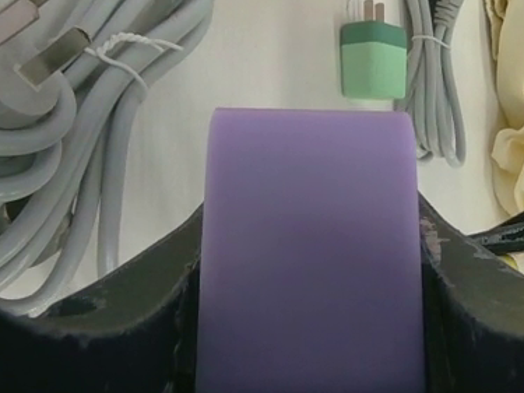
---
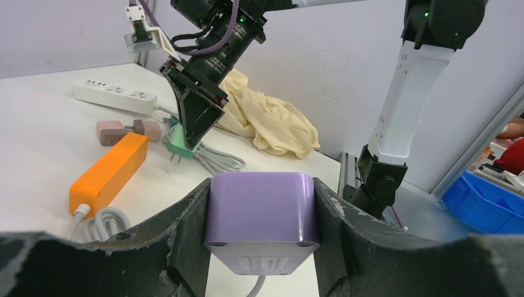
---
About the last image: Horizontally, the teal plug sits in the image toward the left.
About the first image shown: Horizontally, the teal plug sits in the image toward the right.
